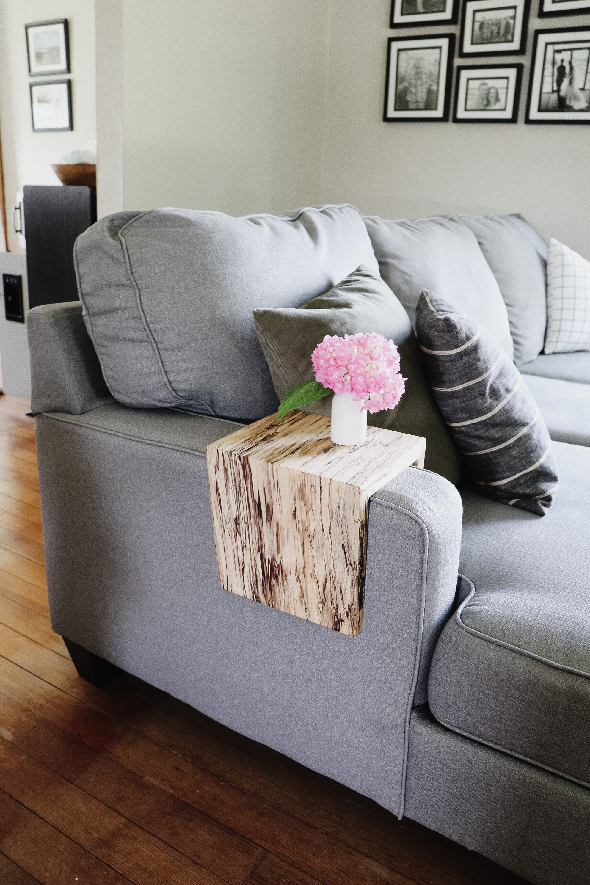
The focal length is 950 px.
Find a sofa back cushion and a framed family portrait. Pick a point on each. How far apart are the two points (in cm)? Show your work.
Sofa back cushion: pixel (204, 298), depth ≈ 171.8 cm
Framed family portrait: pixel (418, 78), depth ≈ 367.2 cm
Offset in the image plane ≈ 131.4 cm
Depth offset = 367.2 - 171.8 = 195.4 cm
Distance = √(offset in the image plane² + depth offset²) = √(131.4² + 195.4²) = 235.5 cm
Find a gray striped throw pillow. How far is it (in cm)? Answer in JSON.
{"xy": [486, 408], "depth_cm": 174.0}
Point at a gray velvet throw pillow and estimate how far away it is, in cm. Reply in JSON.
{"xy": [353, 318], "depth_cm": 171.6}
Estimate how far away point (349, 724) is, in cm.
158.7
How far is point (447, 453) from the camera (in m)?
1.799
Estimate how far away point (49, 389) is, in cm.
182.9
